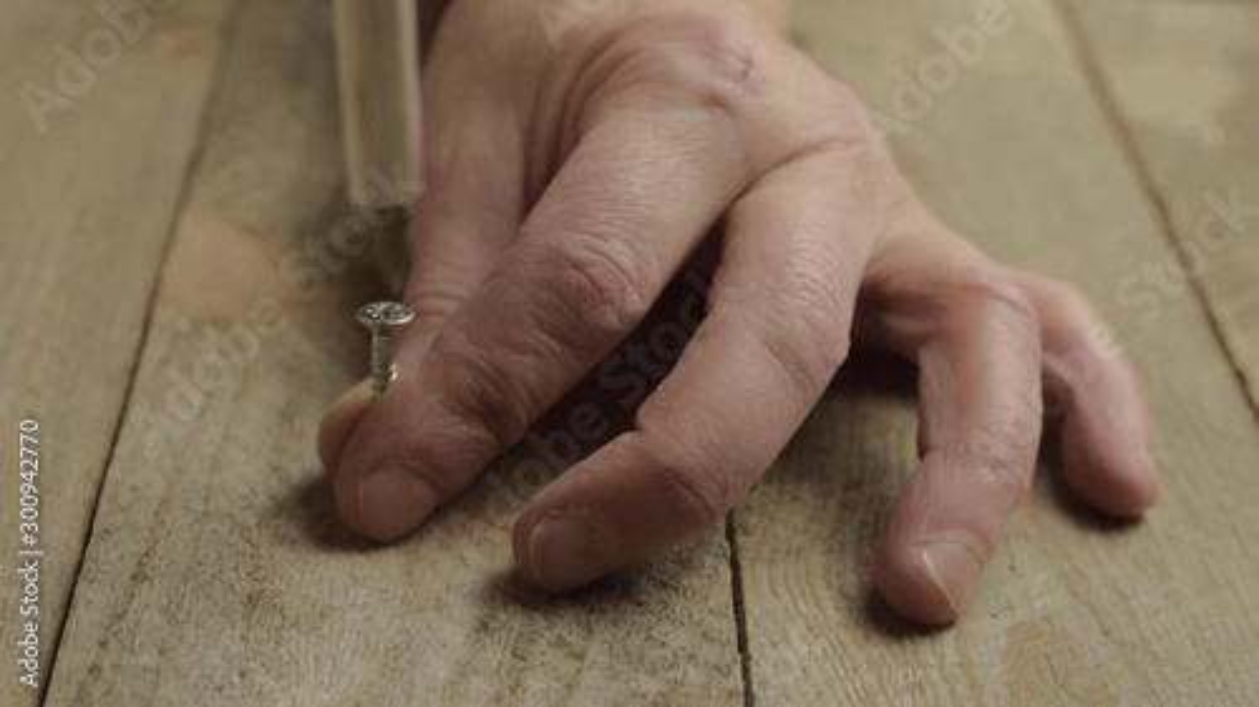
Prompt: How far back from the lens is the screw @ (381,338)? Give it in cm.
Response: 39.8 cm, roughly.

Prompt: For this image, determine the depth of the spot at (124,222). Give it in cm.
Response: About 47.3 cm.

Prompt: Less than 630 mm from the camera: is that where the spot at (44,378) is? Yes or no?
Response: yes

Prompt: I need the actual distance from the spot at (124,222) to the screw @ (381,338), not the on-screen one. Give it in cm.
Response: They're about 9.5 cm apart.

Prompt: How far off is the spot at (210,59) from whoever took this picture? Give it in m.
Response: 0.538 m or so.

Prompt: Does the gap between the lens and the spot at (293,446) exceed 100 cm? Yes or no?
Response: no

